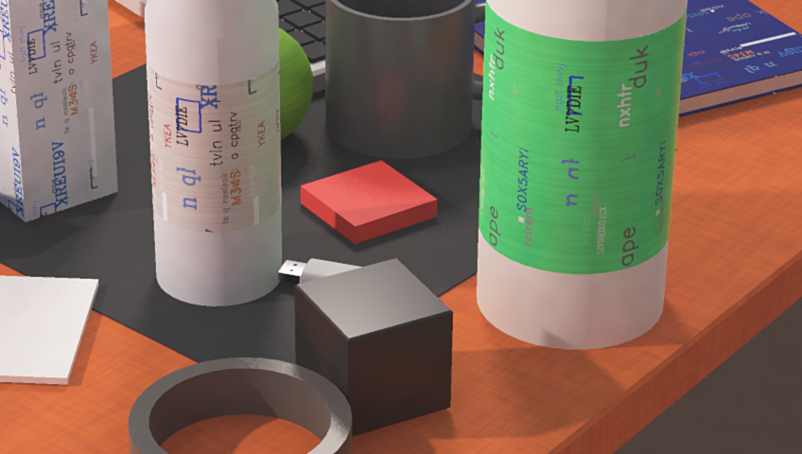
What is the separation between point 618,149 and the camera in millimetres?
1035

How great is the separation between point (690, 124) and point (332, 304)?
1.092ft

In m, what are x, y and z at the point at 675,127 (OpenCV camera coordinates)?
(0.122, -0.044, 1.060)

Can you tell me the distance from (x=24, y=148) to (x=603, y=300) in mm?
296

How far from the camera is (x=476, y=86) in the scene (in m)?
1.261

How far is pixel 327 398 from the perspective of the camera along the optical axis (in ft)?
3.292

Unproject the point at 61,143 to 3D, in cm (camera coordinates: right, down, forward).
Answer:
(-16.7, -4.1, 116.8)

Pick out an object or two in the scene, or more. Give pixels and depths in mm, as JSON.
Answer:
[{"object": "block", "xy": [377, 342], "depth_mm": 1001}, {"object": "tile", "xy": [368, 201], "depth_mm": 1178}]

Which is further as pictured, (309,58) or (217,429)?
(309,58)

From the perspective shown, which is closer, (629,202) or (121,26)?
(629,202)

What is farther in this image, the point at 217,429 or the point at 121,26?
the point at 121,26

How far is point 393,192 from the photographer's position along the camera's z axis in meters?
1.187

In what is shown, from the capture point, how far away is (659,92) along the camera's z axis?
103.2 centimetres

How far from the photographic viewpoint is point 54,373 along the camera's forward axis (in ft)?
3.455

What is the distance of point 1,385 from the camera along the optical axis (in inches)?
41.43

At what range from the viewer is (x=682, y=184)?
1.220 m

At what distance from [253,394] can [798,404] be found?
1059mm

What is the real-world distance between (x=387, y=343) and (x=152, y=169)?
0.532 ft
